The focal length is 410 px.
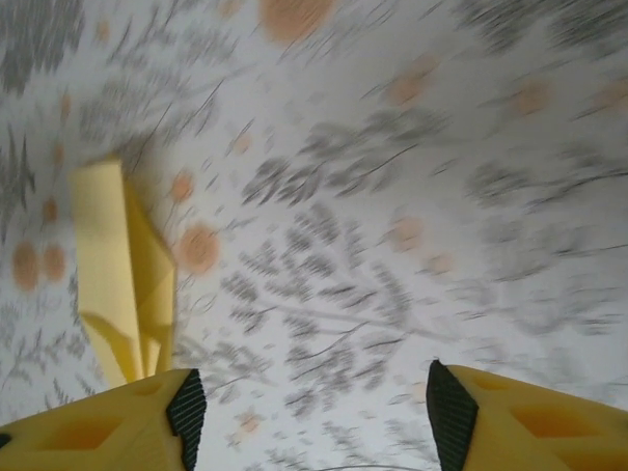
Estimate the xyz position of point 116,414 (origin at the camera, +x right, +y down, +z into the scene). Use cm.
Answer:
(-3.4, 3.1, 6.9)

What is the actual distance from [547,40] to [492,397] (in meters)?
0.137

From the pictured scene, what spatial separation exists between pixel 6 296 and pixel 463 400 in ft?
1.268

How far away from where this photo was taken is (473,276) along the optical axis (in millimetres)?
161

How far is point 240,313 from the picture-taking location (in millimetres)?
217

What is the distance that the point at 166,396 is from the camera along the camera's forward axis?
0.246ft

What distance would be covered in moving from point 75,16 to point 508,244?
12.66 inches

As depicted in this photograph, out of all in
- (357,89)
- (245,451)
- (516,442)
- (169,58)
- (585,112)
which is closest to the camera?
(516,442)

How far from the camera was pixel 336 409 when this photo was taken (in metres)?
0.190

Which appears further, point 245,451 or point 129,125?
point 129,125

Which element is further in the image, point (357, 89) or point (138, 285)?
point (138, 285)

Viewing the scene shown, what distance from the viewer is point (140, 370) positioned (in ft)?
0.740

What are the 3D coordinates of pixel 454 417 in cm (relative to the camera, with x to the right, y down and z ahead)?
(2.7, 3.6, 7.9)

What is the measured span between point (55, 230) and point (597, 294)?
0.334 meters

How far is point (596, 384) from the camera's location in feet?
0.466

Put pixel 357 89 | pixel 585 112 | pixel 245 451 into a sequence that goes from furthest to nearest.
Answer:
pixel 245 451
pixel 357 89
pixel 585 112

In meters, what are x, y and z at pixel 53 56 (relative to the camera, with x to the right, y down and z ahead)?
(-0.196, -0.135, 0.299)

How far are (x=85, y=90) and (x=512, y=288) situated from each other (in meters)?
0.294

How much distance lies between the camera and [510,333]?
15.5cm

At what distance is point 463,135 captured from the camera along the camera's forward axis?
0.531 feet

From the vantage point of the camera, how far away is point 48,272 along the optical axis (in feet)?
1.001

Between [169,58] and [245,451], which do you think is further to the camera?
[169,58]

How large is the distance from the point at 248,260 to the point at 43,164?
0.683 feet
